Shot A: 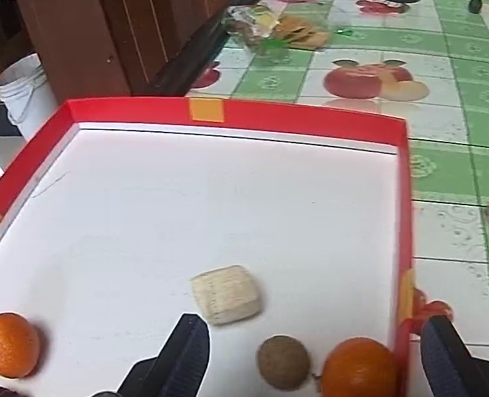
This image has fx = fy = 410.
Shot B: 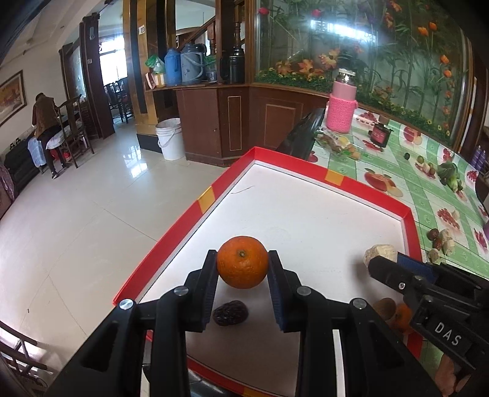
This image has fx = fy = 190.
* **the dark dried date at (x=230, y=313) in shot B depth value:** 121 mm.
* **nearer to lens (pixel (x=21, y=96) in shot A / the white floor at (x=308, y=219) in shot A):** The white floor at (x=308, y=219) in shot A.
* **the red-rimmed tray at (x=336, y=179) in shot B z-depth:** 237 mm.
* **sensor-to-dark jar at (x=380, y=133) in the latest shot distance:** 395 mm.
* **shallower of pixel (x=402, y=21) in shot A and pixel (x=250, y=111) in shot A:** Pixel (x=250, y=111) in shot A.
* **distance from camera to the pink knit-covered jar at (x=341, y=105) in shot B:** 397 mm.
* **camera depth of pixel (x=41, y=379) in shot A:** 177 mm.
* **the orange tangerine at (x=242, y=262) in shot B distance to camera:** 101 mm.
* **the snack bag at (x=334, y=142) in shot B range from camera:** 327 mm.
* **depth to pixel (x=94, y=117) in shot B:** 2241 mm.
